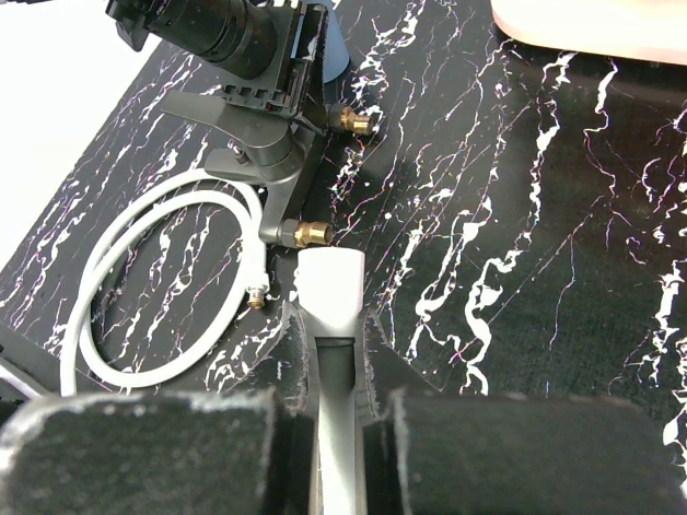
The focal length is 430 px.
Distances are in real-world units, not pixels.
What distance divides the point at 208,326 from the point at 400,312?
20.4cm

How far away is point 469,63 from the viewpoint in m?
0.46

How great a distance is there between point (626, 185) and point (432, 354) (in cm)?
20.0

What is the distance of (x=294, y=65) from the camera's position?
379mm

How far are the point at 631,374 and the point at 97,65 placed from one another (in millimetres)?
883

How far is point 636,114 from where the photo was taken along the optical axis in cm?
35.2

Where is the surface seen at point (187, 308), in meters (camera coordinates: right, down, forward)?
(-0.168, 0.055, 0.461)

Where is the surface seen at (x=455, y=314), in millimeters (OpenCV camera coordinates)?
(89, 45, 338)

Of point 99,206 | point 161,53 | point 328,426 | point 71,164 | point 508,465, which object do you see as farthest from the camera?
point 161,53

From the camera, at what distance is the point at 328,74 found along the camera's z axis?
53.1cm

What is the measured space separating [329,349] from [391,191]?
0.30 meters

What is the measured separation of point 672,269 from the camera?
0.29 meters

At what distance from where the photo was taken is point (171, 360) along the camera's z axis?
0.44 metres

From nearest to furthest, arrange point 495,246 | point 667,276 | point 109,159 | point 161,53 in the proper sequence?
point 667,276 → point 495,246 → point 109,159 → point 161,53

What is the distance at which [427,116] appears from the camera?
0.45 m

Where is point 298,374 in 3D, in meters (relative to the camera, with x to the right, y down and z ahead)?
(-0.010, 0.025, 0.093)

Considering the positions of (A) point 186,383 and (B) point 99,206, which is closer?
(A) point 186,383

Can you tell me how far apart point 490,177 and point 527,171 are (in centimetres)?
3.1

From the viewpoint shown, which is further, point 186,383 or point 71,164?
point 71,164

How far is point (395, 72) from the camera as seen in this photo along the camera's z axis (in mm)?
496

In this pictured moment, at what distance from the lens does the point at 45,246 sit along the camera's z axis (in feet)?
2.10

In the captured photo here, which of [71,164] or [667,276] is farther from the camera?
[71,164]

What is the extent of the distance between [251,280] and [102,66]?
592 mm
